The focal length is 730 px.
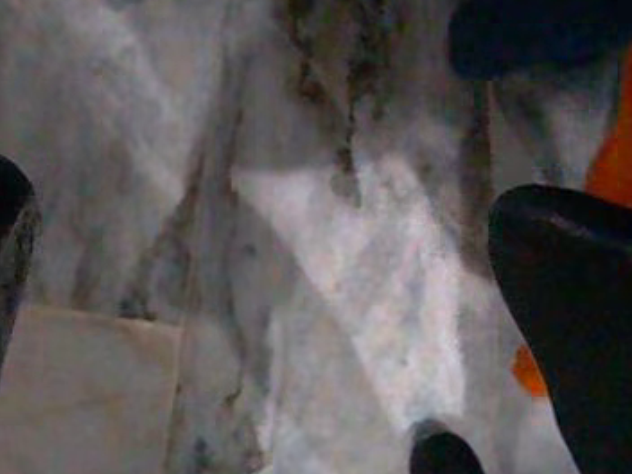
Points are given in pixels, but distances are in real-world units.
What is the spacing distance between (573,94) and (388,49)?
21.0 cm

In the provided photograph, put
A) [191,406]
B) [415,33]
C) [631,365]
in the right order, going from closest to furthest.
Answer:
1. [631,365]
2. [191,406]
3. [415,33]

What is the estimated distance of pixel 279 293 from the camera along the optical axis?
69.8 cm

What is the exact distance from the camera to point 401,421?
0.691 meters

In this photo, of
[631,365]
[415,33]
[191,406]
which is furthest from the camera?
[415,33]

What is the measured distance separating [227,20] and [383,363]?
0.387 meters

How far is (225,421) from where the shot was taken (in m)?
0.662

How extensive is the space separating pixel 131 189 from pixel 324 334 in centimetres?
23.0

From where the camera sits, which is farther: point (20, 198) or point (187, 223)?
point (187, 223)

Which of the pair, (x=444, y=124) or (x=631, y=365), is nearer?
(x=631, y=365)

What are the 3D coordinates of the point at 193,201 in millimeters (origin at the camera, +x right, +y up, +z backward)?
(-121, 34, -703)

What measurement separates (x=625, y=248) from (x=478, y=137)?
0.725 m

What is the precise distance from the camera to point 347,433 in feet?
2.230

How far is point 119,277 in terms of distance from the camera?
0.672m

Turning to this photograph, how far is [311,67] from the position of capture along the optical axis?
0.768 metres

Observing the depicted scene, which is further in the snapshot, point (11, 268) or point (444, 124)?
point (444, 124)

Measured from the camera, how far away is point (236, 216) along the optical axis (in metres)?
0.709

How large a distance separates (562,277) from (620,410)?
0.016m

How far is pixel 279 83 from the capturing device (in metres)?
0.756

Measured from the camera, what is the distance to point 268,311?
2.272ft

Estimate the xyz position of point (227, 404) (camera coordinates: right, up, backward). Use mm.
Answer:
(-81, -150, -665)

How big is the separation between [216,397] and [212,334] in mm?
56

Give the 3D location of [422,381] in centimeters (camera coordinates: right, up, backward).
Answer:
(9.5, -13.1, -70.4)
